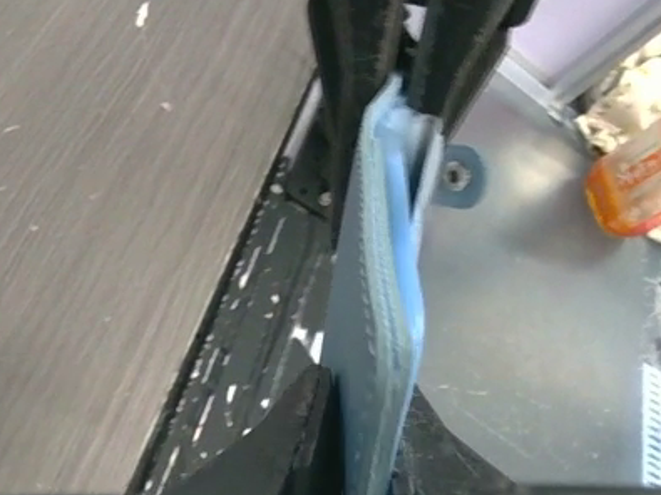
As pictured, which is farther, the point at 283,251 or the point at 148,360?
the point at 283,251

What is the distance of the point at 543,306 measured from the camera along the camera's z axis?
739 mm

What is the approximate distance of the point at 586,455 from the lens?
2.219ft

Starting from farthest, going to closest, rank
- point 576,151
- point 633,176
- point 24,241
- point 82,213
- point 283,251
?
point 576,151 → point 633,176 → point 283,251 → point 82,213 → point 24,241

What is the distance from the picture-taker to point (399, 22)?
0.495 feet

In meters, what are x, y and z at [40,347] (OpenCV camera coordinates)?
(-0.181, 0.063, 0.458)

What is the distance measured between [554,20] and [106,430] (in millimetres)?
696

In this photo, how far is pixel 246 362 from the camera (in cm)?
52.9

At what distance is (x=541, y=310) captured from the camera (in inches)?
28.92

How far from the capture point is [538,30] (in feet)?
2.894

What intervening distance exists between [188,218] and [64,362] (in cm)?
14.8

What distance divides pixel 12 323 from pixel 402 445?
1.366ft

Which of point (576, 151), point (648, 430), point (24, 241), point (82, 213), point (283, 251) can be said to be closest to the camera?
point (24, 241)

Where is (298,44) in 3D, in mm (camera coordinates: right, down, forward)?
(-30, -196, 714)

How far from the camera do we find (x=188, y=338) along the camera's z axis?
51.4cm

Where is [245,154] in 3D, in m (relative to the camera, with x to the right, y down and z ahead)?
(-0.071, -0.077, 0.619)

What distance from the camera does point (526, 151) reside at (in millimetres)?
846

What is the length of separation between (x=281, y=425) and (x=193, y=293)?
0.437 m

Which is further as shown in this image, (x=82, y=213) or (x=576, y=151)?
(x=576, y=151)

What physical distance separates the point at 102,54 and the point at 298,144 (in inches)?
6.88

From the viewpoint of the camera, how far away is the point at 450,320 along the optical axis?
0.659 m

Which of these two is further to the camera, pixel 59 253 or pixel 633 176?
pixel 633 176

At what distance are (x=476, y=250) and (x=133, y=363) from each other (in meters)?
0.372
